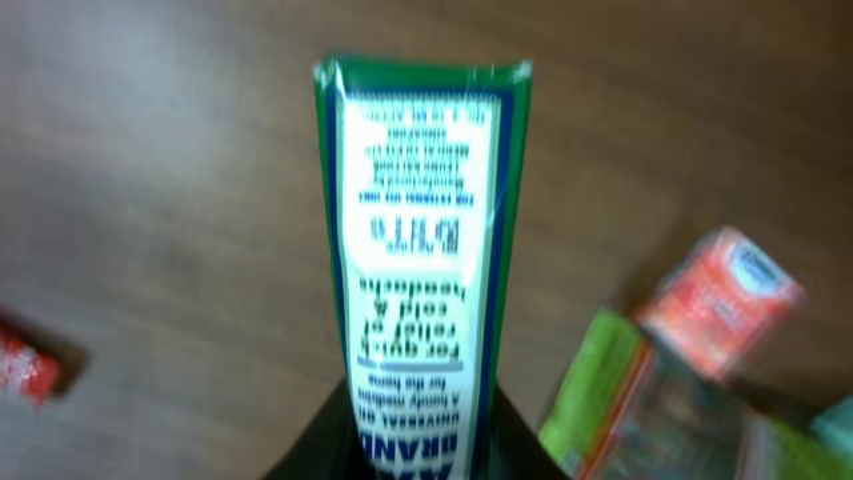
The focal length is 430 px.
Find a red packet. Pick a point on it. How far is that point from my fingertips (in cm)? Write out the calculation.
Where the fingertips would meet: at (421, 397), depth ≈ 9.5 cm
Red packet: at (729, 294), depth ≈ 24.8 cm
Ahead = object depth - fingertip depth = 24.8 - 9.5 = 15.3 cm
Right of the fingertips ≈ 17.8 cm
Down from the fingertips ≈ -0.3 cm
Distance = √(ahead² + right² + down²) = √(15.3² + 17.8² + (-0.3)²) = 23.5 cm
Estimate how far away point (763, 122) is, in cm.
27.7
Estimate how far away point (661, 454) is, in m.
0.243
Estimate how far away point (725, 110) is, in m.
0.276
